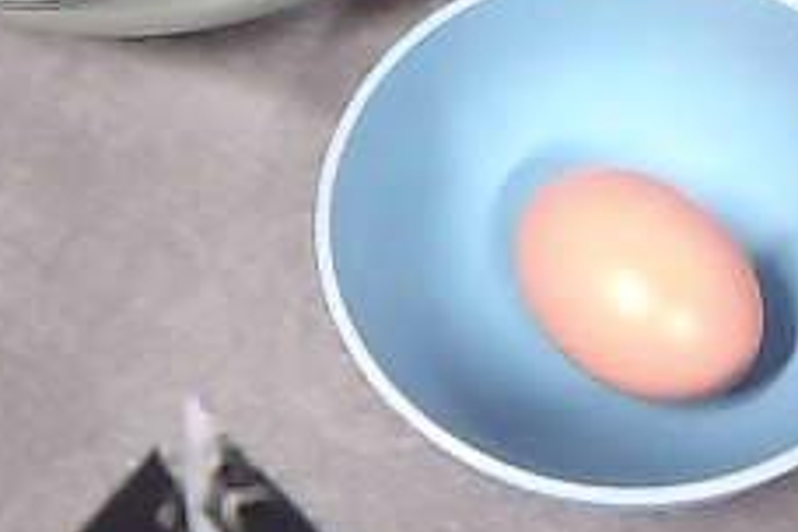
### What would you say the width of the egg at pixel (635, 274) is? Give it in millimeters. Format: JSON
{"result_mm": 56}

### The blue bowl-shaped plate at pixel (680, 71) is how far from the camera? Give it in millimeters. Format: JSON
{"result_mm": 352}

